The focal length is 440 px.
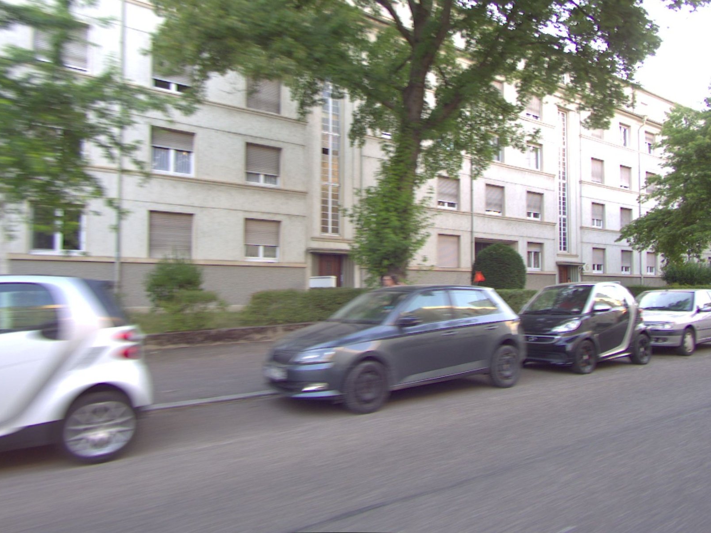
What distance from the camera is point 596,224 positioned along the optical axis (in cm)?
3143

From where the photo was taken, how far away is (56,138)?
24.4 ft

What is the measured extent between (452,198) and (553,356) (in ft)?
57.0

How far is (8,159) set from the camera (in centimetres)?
652

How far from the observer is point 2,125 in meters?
6.17

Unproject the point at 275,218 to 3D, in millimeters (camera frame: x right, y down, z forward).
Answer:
(-3388, -1950, 18489)

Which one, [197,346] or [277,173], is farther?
[277,173]

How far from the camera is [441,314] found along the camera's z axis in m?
6.04

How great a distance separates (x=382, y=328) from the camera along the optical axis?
5.29 m

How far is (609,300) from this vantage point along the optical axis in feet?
27.8

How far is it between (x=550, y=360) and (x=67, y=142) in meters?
10.3

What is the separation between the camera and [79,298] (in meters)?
3.68

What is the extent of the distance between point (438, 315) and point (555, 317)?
2952 millimetres

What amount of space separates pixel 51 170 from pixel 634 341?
10.8 m

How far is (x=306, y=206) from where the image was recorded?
63.3ft

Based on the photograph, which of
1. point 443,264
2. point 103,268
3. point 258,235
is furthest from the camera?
point 443,264

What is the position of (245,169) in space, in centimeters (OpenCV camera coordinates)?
(-457, -387, 1810)

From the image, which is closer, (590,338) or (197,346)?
(590,338)

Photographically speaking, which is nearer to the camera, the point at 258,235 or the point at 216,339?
the point at 216,339

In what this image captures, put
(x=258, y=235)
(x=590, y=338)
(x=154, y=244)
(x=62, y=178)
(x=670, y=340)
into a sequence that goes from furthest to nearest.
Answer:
(x=258, y=235), (x=154, y=244), (x=670, y=340), (x=62, y=178), (x=590, y=338)

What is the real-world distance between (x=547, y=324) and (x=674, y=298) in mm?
4363

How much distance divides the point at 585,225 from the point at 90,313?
32.3 m

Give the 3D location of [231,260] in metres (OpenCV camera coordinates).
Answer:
(-4.93, -0.21, 17.22)
